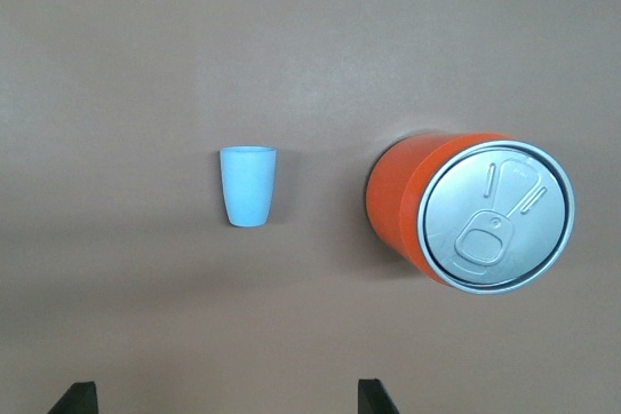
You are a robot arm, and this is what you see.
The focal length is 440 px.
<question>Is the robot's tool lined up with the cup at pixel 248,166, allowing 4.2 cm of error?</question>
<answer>No.</answer>
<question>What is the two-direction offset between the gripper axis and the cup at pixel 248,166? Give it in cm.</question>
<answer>0.3 right, 8.9 up</answer>
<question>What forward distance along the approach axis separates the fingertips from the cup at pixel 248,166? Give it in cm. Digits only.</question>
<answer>43.5</answer>
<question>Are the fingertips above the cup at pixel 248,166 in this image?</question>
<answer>No.</answer>
